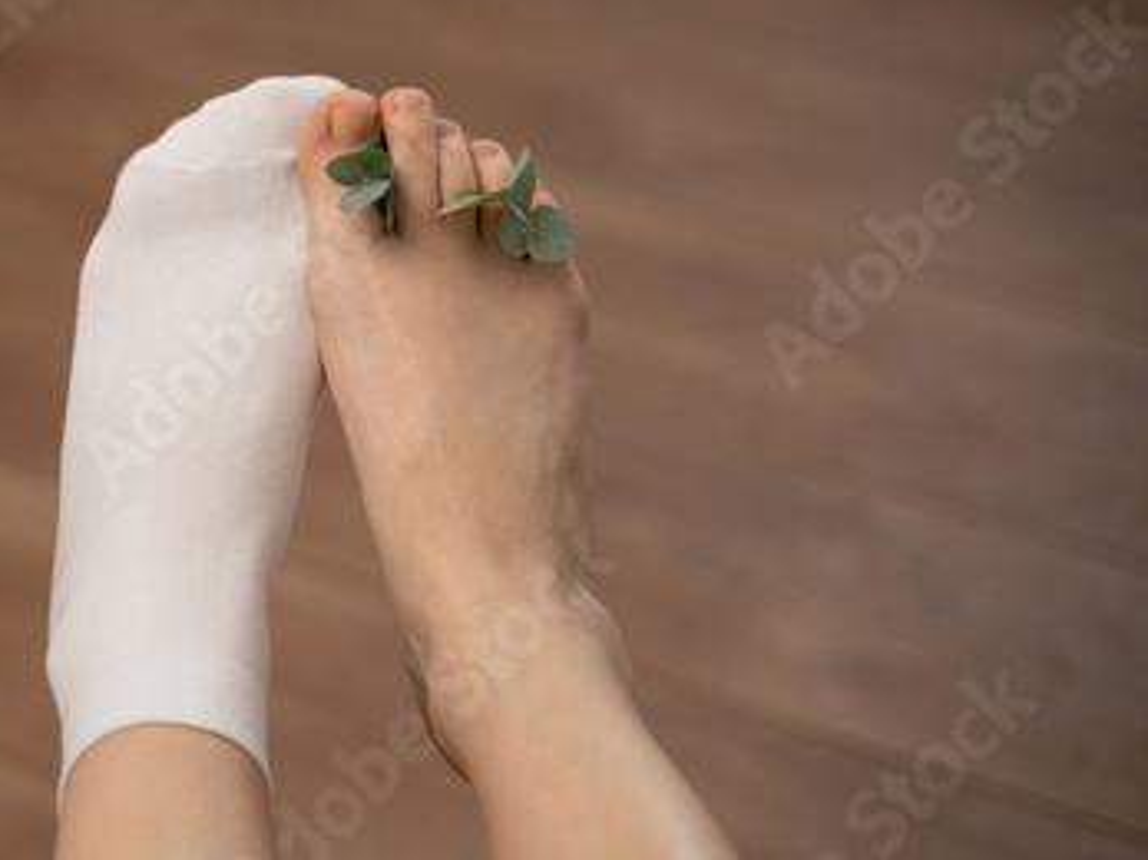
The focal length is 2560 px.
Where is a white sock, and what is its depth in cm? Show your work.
Position in the image: (186, 428)
Edges: (147, 719), (233, 97)
Size in the image = √((233 - 147)² + (719 - 97)²) = 628 px
Real size ≈ 20.0 cm
Depth = focal length · real size / size in the image = 2560 · 20.0 / 628 = 81.5 cm
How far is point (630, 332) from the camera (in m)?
0.917
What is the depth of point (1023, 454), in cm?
90.0
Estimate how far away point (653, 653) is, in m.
0.853
